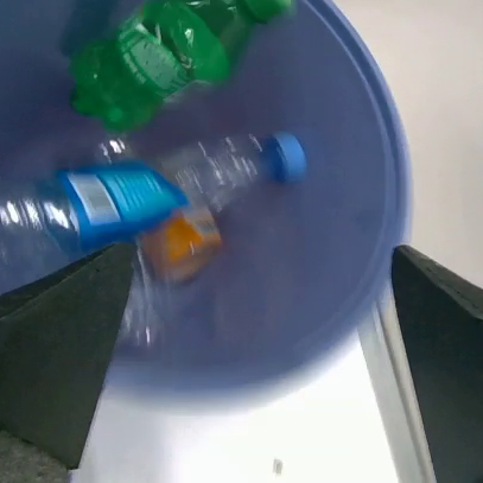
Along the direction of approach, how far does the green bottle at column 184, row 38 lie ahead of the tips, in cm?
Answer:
14.7 cm
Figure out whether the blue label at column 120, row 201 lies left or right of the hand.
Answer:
left
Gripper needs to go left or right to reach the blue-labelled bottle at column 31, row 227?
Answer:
left
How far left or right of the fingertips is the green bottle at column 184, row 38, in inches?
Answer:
1.8 in left
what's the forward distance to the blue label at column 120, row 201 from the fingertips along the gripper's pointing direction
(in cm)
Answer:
7.3 cm
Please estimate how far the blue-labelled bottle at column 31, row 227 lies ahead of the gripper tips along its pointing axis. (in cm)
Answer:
4.8 cm
